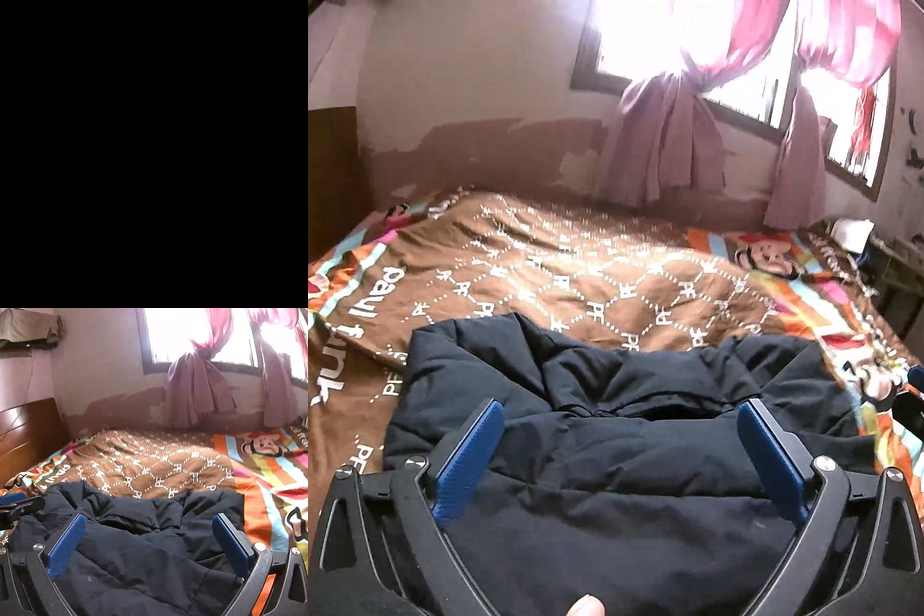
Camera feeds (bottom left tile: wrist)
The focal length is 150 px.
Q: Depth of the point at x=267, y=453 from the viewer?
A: 63.2 centimeters
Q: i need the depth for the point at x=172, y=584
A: 14.3 centimeters
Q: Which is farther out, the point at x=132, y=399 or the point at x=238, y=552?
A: the point at x=132, y=399
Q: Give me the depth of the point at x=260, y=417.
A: 85.0 centimeters
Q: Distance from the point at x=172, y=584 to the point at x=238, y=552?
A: 12.8 centimeters
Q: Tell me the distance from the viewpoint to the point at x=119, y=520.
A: 27.4 centimeters
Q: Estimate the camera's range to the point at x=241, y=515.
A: 22.5 centimeters
